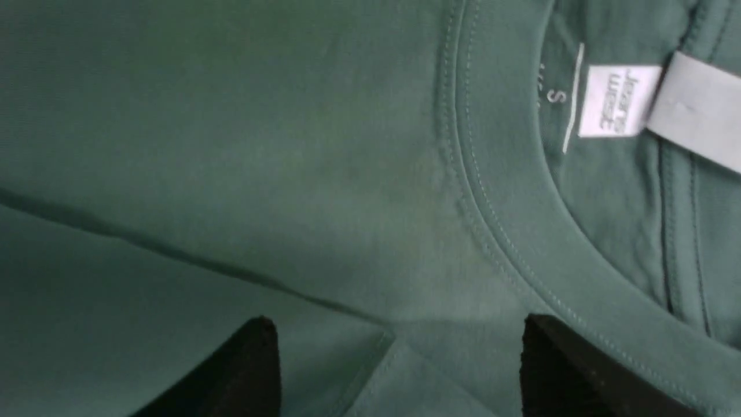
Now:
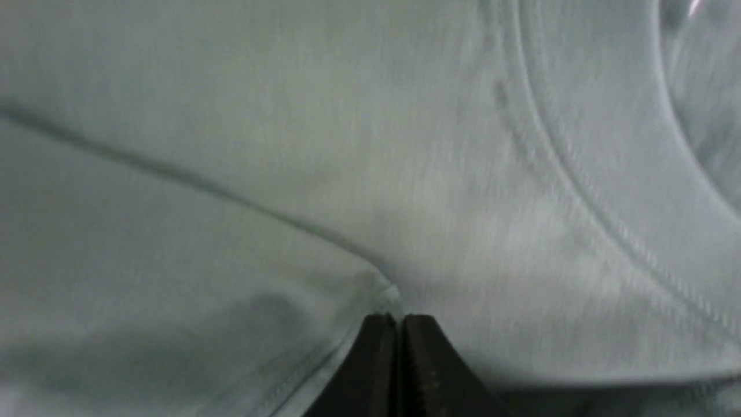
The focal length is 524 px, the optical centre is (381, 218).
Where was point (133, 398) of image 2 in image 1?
out of view
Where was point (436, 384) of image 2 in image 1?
on the gripper
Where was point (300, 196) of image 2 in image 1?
[330, 292]
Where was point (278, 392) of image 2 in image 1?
out of view
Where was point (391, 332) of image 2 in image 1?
on the gripper
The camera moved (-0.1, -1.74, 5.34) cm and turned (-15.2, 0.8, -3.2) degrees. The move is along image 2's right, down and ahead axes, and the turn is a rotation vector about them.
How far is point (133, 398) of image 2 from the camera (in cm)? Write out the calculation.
Same point in image 1: out of view, so can't triangulate
Depth by eye ≈ 14.0 cm
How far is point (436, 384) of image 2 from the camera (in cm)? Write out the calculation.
Same point in image 1: it moves with the camera, so can't triangulate
Depth by eye ≈ 8.5 cm
